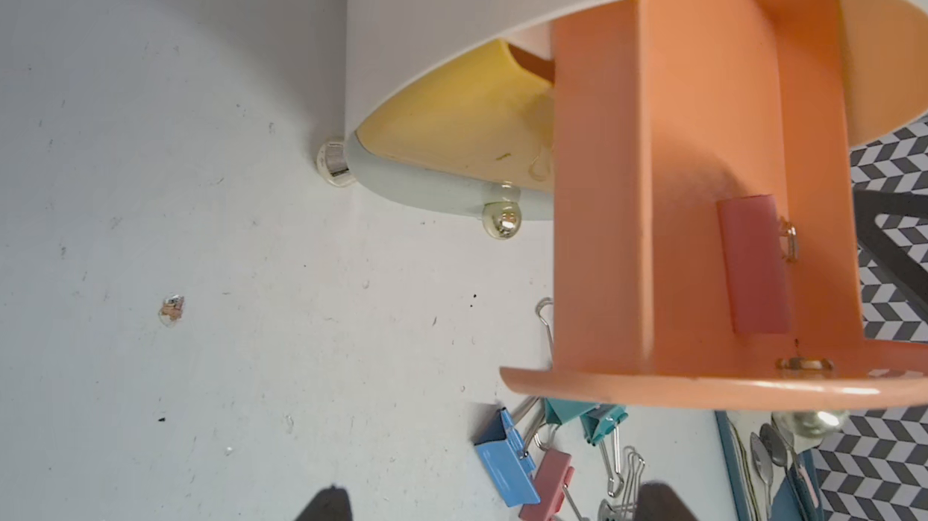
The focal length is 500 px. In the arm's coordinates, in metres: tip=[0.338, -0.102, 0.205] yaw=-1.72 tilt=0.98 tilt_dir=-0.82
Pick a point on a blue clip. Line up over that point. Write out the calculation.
Blue clip: at (499, 447)
Where the gripper would land: (194, 406)
Gap right in the picture ≈ 0.178 m
Gap up in the picture ≈ -0.034 m
Picture right, in the arm's axes = (cos(yaw), sin(yaw)) = (cos(-1.72), sin(-1.72)) = (-0.149, -0.989)
Picture up, in the arm's axes = (-sin(yaw), cos(yaw)) = (0.989, -0.149)
Move = gap right × picture right + gap up × picture up = 0.178 × (-0.149, -0.989) + (-0.034) × (0.989, -0.149) = (-0.060, -0.171) m
Target = tip + move = (0.338, -0.102) + (-0.060, -0.171) = (0.278, -0.273) m
Distance to move = √((-0.060)² + (-0.171)²) = 0.181 m
Lined up before the move (within 0.02 m)? 0.181 ≥ 0.02, so no
